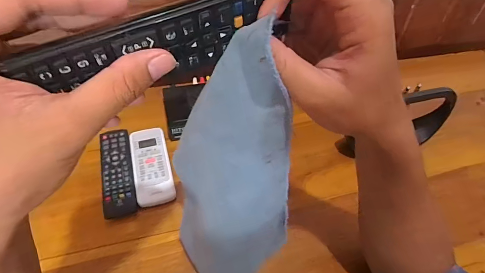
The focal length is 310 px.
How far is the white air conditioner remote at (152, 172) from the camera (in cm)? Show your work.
Endpoints: (145, 129), (158, 205)
Physical span ≈ 11.7 cm
Apparent span = √((158 - 145)² + (205 - 129)²) = 77 px
Depth = focal length · physical span / apparent span = 310 · 11.7 / 77 = 47.1 cm
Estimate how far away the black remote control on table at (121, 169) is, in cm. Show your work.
Endpoints: (109, 131), (121, 217)
Physical span ≈ 12.9 cm
Apparent span = √((121 - 109)² + (217 - 131)²) = 87 px
Depth = focal length · physical span / apparent span = 310 · 12.9 / 87 = 46.0 cm
